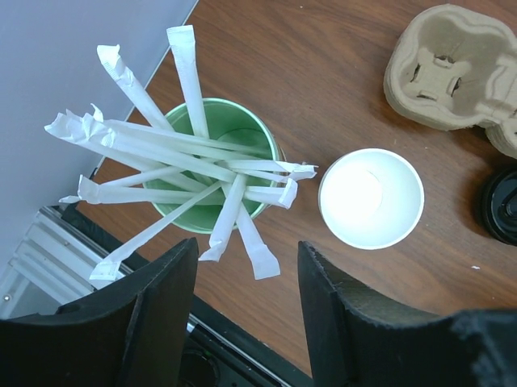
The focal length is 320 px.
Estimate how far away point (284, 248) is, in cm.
39.0
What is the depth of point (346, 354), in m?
0.070
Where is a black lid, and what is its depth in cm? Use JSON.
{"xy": [499, 191], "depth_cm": 33.4}
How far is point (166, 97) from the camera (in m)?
0.403
